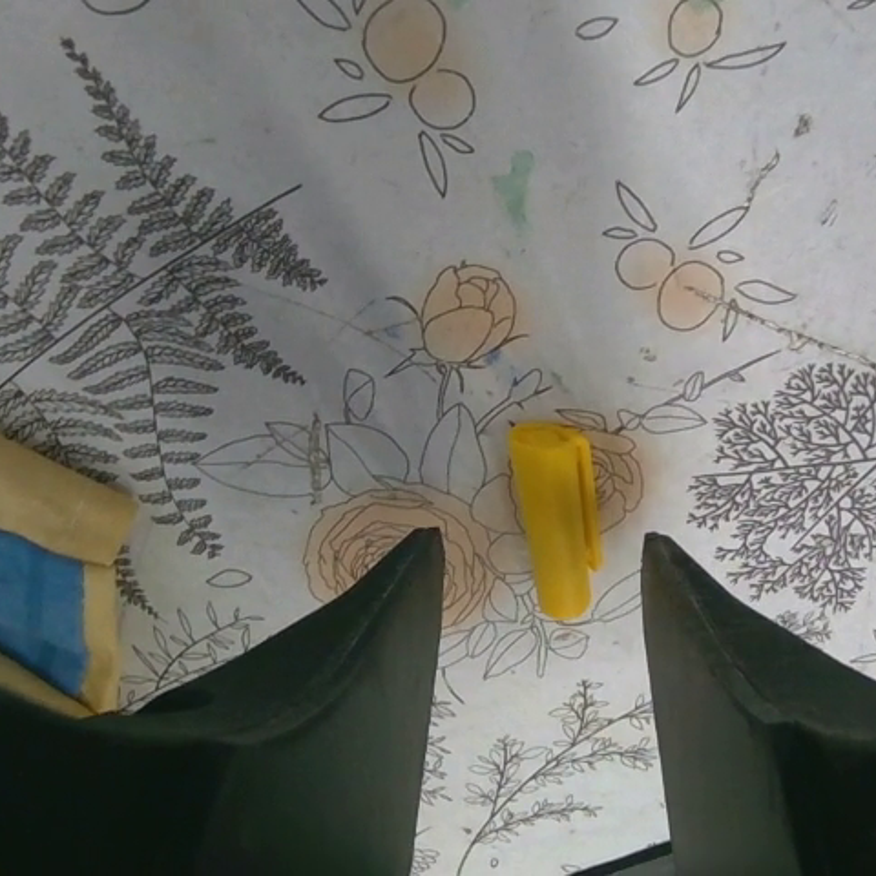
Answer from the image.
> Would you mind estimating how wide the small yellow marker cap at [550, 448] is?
14 mm
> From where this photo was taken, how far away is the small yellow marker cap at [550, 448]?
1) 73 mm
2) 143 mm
2)
